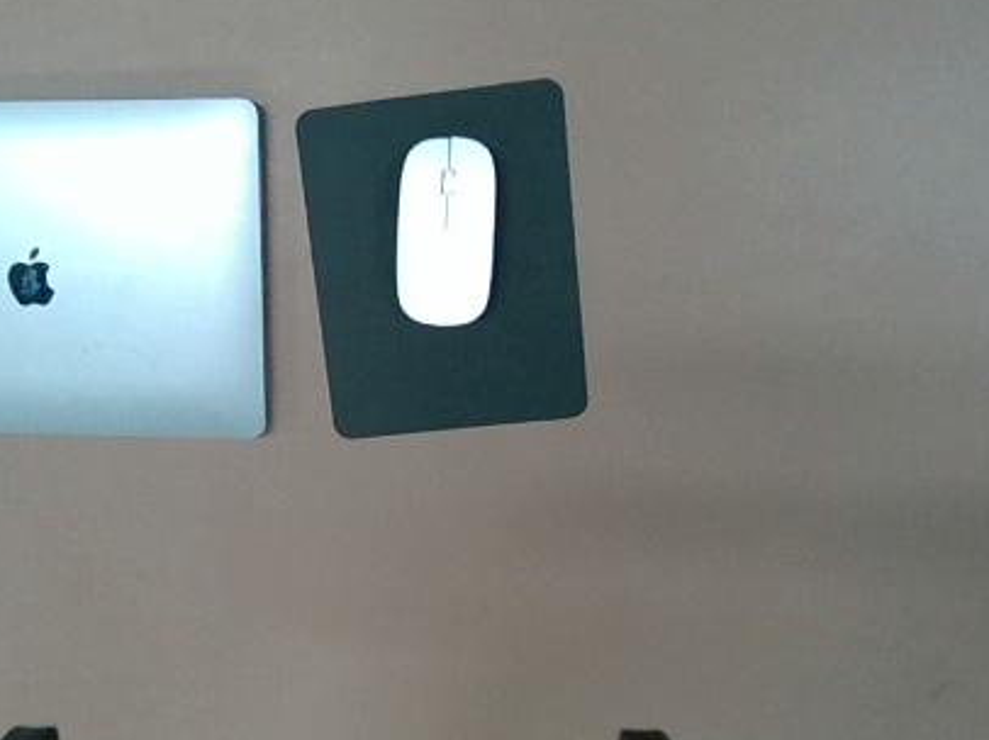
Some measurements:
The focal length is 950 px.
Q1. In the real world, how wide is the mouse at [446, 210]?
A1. The mouse at [446, 210] has a width of 5.8 cm.

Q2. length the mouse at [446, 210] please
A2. End to end, the mouse at [446, 210] spans about 11.5 cm.

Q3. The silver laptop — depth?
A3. The camera is separated from the silver laptop by 60.1 cm.

